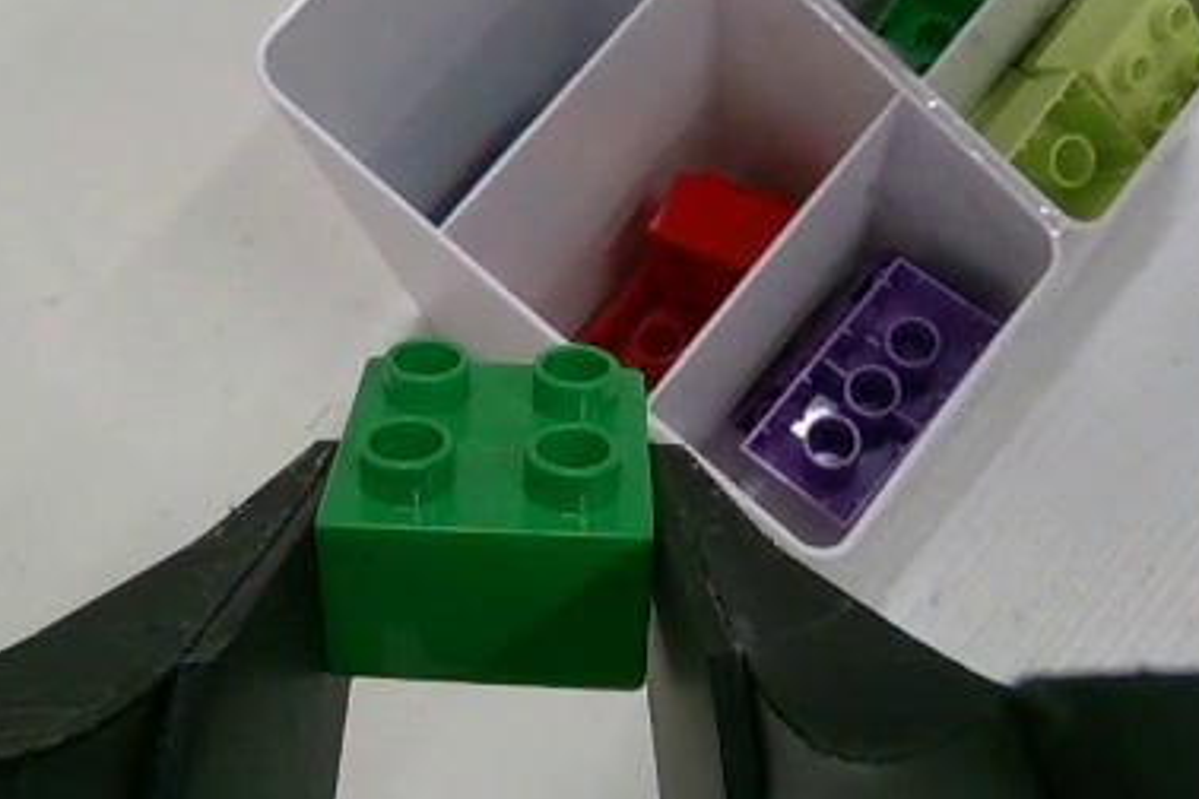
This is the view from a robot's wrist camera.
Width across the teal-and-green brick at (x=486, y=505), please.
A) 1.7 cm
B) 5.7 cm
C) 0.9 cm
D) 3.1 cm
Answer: D) 3.1 cm
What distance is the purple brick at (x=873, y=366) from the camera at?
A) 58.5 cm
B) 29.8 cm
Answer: B) 29.8 cm
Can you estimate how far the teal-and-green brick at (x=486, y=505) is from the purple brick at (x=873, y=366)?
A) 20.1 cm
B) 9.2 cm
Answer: A) 20.1 cm
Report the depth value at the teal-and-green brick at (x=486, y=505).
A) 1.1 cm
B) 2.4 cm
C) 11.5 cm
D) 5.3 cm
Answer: C) 11.5 cm
